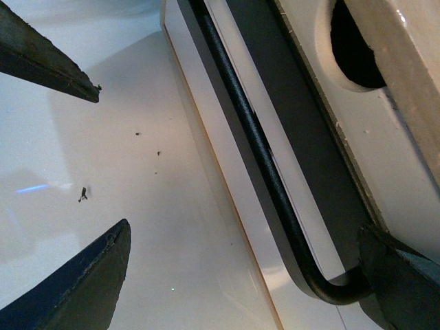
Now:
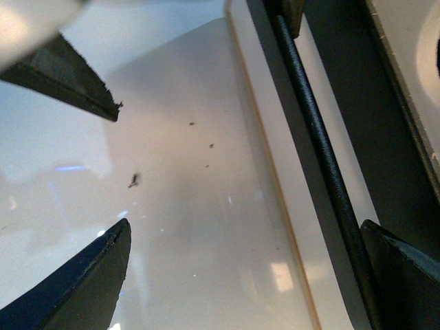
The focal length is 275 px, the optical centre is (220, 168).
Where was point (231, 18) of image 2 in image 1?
[167, 31]
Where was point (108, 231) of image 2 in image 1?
on the gripper
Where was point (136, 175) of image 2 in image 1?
[85, 189]
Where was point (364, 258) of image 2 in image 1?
on the gripper
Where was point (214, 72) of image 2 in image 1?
[156, 83]
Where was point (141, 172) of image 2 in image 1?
[90, 186]
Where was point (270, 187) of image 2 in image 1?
[219, 186]
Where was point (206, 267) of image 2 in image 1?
[164, 270]
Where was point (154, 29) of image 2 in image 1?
[93, 46]
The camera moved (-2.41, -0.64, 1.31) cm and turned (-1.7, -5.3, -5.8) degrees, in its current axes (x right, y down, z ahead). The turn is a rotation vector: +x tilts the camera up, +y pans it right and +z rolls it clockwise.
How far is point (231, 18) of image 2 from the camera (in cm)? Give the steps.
Match in image 1: (167, 31)
Lens distortion: small
Without the rotation = (167, 31) rotated by (1.7, 5.3, 5.8) degrees = (207, 19)
Disparity in x = 207 - 231 = -24 px
Pixels from centre = 207 - 220 = -13 px
Depth = (focal length · move right - pixels from centre · move ahead) / disparity = (275 · (-2.41) - (-13) · 1.31) / (-24) = (-662.75 - (-17.03)) / (-24) = -645.72 / (-24) = 26.9 cm
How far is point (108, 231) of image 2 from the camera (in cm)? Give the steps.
Match in image 1: it moves with the camera, so can't triangulate
Depth ≈ 9.1 cm
